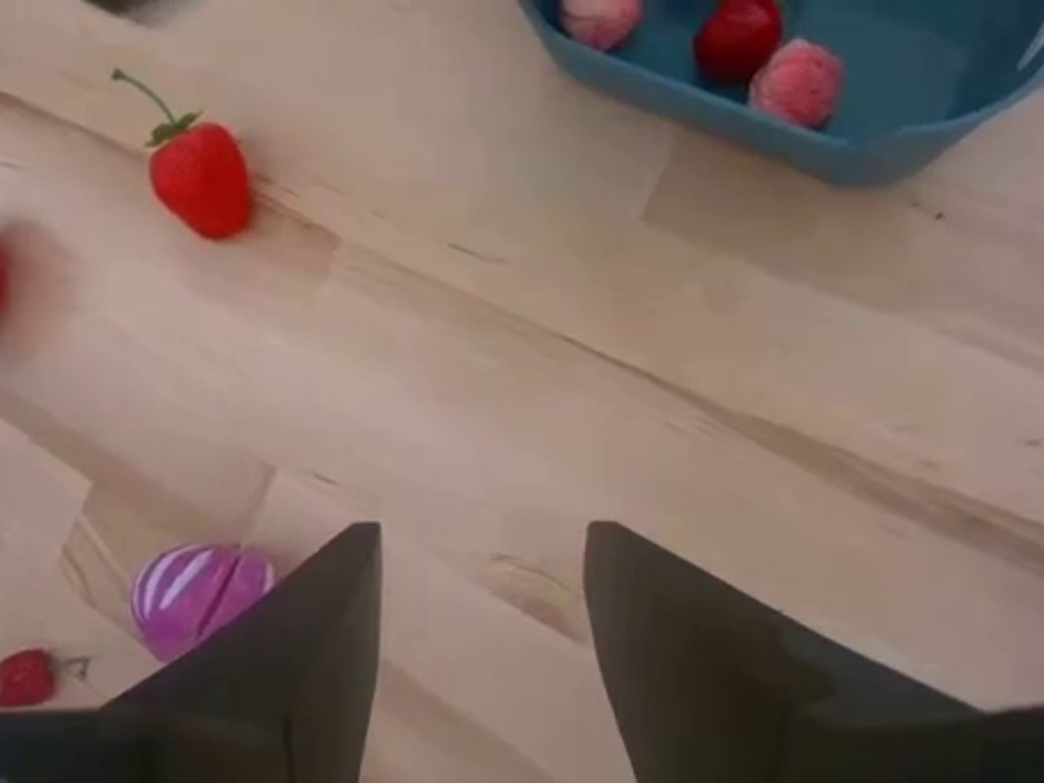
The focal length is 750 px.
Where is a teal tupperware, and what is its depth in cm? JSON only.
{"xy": [946, 58], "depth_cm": 22.8}
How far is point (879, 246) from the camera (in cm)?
23.1
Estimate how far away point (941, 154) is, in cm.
22.8
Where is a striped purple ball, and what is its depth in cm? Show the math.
Pixel: (203, 582)
Endpoints: (139, 628), (250, 550)
Span in the image = sqrt((250 - 139)**2 + (628 - 550)**2) = 136 px
True span ~ 4.5 cm
Distance = focal length * true span / span in the image = 750 * 4.5 / 136 = 24.8 cm
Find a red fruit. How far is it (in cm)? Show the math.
Pixel: (196, 164)
Endpoints: (150, 160), (228, 132)
Span in the image = sqrt((228 - 150)**2 + (160 - 132)**2) = 83 px
True span ~ 3.2 cm
Distance = focal length * true span / span in the image = 750 * 3.2 / 83 = 28.9 cm
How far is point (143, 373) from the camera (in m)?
0.318
